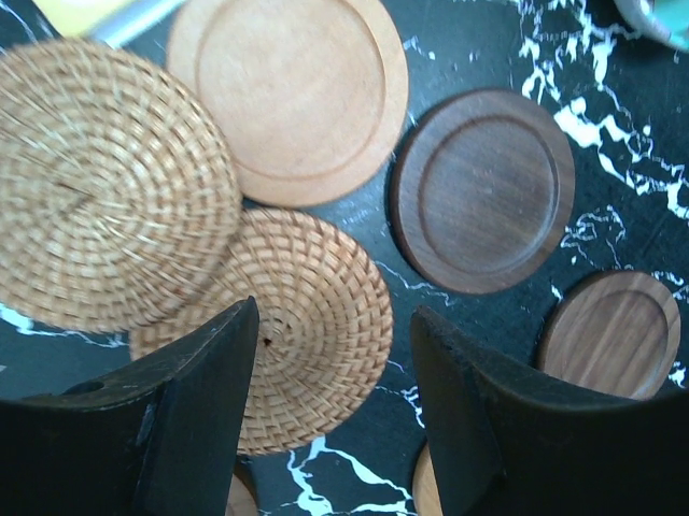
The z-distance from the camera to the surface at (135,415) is 6.2 cm.
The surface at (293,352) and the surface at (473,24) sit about 15.5 cm from each other.
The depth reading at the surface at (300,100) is 15.5 cm.
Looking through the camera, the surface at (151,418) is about 6.7 cm away.
